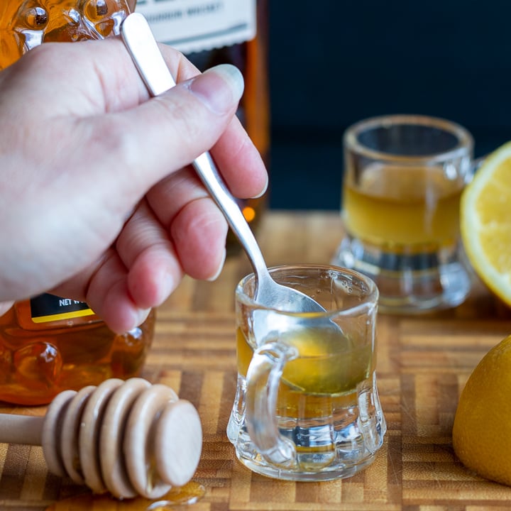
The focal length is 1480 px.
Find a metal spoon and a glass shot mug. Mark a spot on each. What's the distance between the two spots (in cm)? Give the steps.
Metal spoon: at (210, 172), depth ≈ 45.0 cm
Glass shot mug: at (308, 377), depth ≈ 42.6 cm
Offset in the image plane ≈ 6.7 cm
Depth offset = 45.0 - 42.6 = 2.4 cm
Distance = √(offset in the image plane² + depth offset²) = √(6.7² + 2.4²) = 7.1 cm
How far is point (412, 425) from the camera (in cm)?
47.1
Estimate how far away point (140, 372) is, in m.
0.511
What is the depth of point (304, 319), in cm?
42.0
